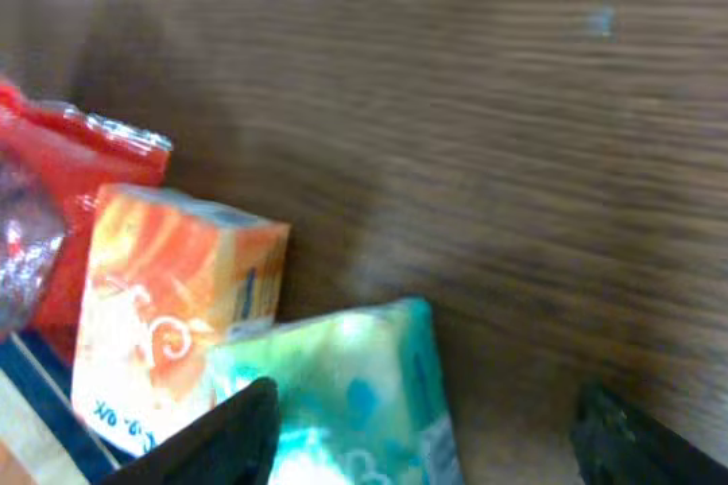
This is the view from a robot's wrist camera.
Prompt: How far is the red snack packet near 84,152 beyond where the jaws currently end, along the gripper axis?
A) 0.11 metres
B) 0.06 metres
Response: B) 0.06 metres

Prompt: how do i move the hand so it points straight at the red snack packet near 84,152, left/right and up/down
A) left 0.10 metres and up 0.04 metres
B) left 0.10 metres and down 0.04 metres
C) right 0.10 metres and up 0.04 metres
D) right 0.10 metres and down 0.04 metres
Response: A) left 0.10 metres and up 0.04 metres

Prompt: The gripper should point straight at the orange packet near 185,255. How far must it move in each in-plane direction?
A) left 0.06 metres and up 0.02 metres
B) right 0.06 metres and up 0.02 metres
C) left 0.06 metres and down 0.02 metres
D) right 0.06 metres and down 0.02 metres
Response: A) left 0.06 metres and up 0.02 metres

